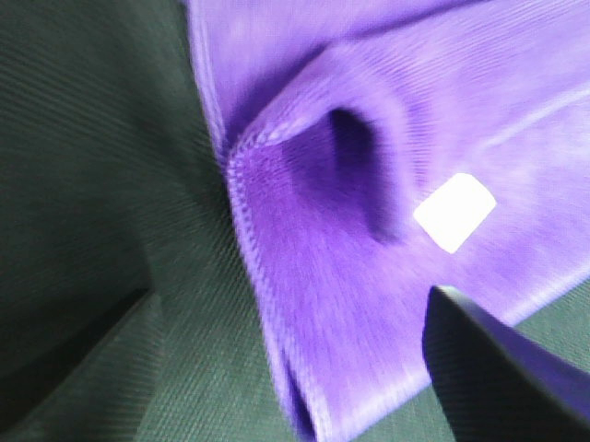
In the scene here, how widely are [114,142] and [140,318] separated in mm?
40

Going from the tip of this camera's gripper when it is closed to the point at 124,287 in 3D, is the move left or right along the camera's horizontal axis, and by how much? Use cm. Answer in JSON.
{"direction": "left", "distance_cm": 4.1}

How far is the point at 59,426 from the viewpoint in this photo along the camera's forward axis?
0.226 ft

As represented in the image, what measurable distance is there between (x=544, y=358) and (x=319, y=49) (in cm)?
8.9

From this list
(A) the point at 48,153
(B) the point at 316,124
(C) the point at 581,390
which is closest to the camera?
(C) the point at 581,390

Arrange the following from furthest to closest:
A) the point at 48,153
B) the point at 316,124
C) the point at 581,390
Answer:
the point at 316,124, the point at 48,153, the point at 581,390

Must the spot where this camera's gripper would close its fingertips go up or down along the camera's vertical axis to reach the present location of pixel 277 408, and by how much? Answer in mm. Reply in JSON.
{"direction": "down", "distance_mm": 32}

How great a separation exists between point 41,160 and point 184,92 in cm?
3.4

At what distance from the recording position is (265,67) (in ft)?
0.38

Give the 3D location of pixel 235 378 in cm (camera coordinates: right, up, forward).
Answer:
(-1.7, -5.1, 13.1)

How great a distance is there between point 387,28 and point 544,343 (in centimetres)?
16.4

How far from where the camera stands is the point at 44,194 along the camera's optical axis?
98 mm

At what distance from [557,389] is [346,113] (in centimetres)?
8.3

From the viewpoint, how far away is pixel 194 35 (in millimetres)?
107

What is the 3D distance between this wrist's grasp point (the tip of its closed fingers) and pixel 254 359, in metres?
0.02

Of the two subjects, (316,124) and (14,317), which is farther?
(316,124)

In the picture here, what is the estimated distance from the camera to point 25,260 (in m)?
0.10

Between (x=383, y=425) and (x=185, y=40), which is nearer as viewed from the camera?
(x=185, y=40)

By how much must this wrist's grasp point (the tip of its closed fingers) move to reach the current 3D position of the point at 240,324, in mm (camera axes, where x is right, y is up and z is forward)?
(-15, -3, 8)

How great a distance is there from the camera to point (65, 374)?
7.7 cm

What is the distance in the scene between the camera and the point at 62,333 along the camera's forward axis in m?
0.10

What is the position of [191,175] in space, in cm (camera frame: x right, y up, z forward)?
(-2.5, 0.6, 11.3)

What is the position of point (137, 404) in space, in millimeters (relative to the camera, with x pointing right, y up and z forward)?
(-35, -45, 102)

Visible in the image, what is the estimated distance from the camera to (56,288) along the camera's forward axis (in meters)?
0.10

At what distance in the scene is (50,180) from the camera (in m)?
0.10

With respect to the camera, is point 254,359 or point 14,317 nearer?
point 14,317
